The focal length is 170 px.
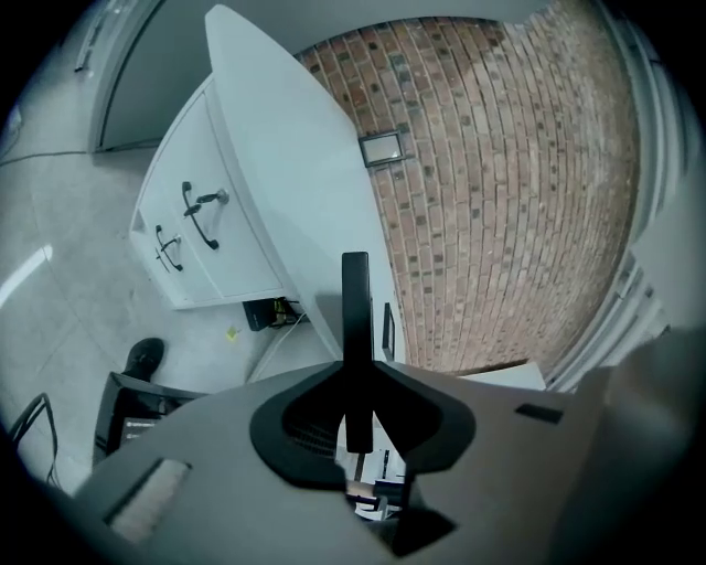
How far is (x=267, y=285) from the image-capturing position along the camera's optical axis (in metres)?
0.239

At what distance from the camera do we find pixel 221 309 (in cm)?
65.6

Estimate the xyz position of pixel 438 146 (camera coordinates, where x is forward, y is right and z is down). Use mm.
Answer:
(477, 304, -492)

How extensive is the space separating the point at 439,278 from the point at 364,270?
31.42 inches

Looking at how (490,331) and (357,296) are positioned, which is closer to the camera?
(357,296)

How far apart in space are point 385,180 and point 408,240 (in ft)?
0.893

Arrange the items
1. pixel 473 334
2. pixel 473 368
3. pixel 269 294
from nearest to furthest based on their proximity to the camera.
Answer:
pixel 269 294, pixel 473 334, pixel 473 368

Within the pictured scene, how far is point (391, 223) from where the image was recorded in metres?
0.685

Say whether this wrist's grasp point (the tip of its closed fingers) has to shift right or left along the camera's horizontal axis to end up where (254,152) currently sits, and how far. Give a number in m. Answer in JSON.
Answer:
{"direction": "left", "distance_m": 0.085}

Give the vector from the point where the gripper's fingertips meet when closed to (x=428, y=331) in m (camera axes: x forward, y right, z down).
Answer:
(0.911, 0.472, 0.287)

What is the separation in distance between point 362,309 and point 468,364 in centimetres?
160.6

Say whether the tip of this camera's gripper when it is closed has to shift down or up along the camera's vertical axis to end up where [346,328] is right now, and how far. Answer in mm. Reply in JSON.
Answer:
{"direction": "up", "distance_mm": 23}

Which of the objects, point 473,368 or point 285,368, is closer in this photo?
point 285,368

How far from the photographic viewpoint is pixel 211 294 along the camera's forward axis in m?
0.295

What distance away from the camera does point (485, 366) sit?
1171 mm

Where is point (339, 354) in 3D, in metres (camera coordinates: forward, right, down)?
(0.186, -0.019, 0.088)

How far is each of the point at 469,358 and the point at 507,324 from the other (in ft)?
1.414

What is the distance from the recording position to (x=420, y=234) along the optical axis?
2.250ft

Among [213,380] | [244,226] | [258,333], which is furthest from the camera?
[258,333]

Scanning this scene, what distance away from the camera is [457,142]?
45.2 centimetres

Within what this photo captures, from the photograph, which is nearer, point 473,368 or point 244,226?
point 244,226

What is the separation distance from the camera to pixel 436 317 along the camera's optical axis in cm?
93.8

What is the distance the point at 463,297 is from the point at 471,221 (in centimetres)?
42.3

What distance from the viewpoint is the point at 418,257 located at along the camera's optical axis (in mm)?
751

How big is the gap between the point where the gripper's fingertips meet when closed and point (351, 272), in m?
0.060

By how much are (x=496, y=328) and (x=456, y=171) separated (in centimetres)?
101.1

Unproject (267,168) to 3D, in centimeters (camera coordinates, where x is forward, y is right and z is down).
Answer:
(11.1, -7.1, -9.1)
